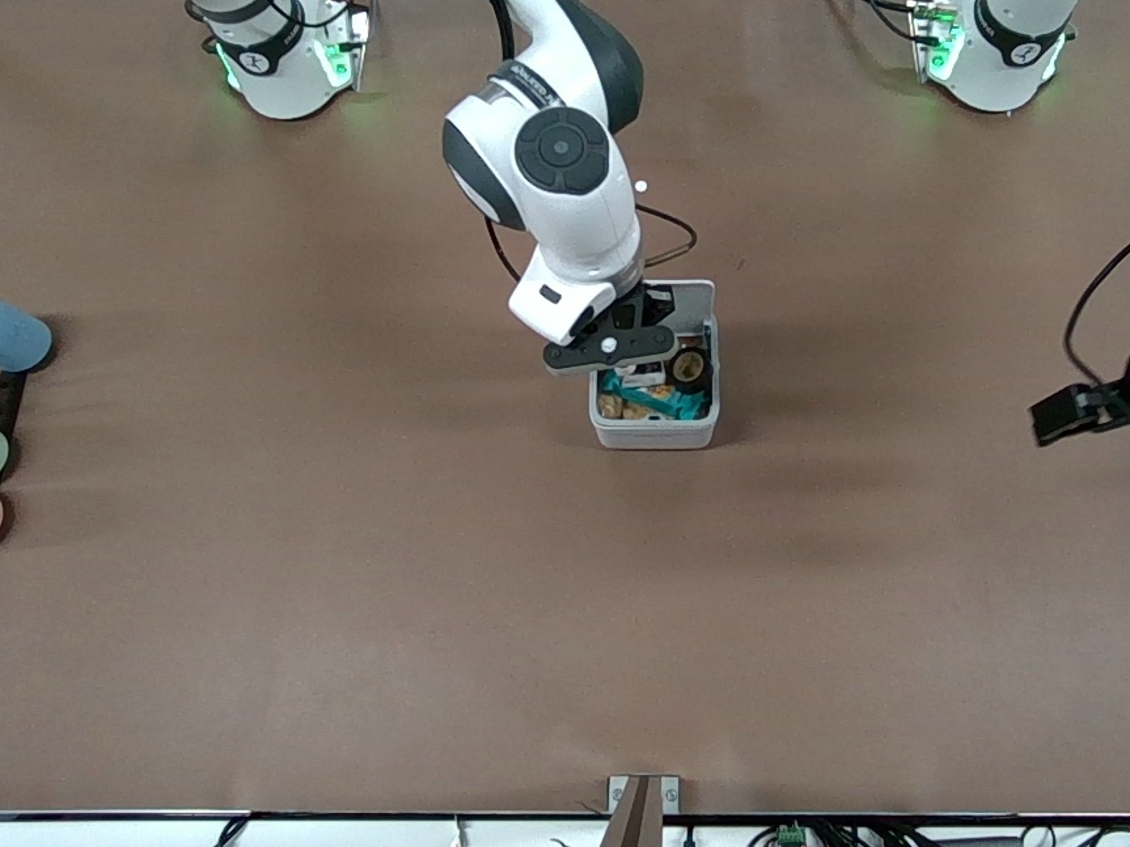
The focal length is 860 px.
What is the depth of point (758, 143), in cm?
127.4
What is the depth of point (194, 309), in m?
1.208
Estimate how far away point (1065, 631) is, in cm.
101.9
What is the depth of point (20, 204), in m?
1.264
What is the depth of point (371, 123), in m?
1.303
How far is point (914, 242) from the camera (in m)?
1.210
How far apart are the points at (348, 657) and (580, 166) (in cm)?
70.9
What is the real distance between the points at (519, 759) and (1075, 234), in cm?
100.7
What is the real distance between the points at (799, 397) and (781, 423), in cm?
4.4
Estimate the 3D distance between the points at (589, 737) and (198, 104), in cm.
108.0
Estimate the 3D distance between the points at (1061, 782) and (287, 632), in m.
0.911
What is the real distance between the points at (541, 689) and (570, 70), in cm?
69.5
